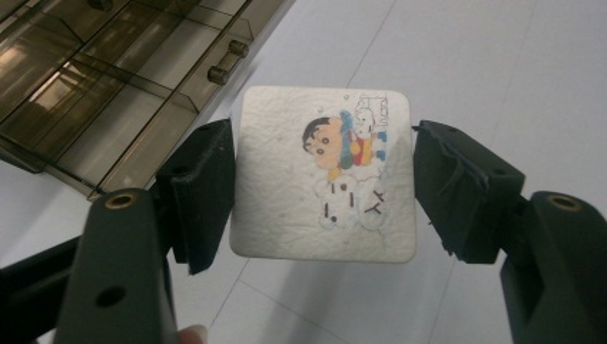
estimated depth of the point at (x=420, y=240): 157 mm
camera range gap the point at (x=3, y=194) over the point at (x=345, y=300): 50 mm
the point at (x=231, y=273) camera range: 161 mm
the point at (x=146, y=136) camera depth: 172 mm
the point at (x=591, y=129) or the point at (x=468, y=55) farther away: The point at (x=468, y=55)
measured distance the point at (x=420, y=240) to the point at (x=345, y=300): 48 mm
